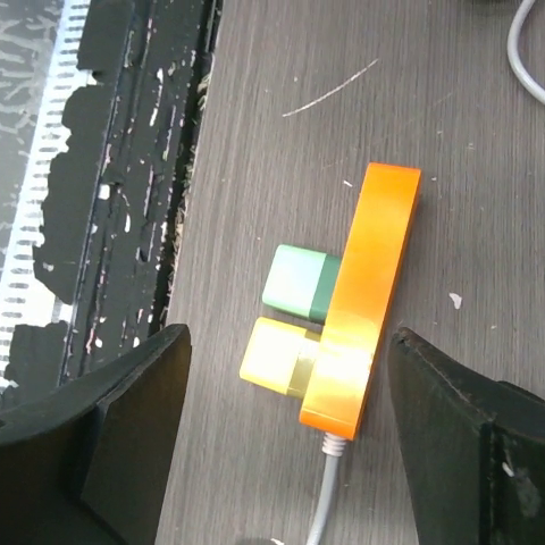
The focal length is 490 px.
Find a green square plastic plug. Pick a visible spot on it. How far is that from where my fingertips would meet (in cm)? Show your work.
Where the fingertips would meet: pixel (284, 338), depth ≈ 14.9 cm
Green square plastic plug: pixel (302, 277), depth ≈ 29.9 cm
Forward = object depth − fingertip depth = 29.9 − 14.9 = 15.0 cm
Right of the fingertips ≈ 0.8 cm
Down from the fingertips ≈ -1.9 cm
Distance = √(forward² + right² + down²) = √(15.0² + 0.8² + (-1.9)²) = 15.1 cm
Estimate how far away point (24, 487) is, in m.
0.062
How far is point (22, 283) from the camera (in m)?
0.361
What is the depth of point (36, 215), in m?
0.372
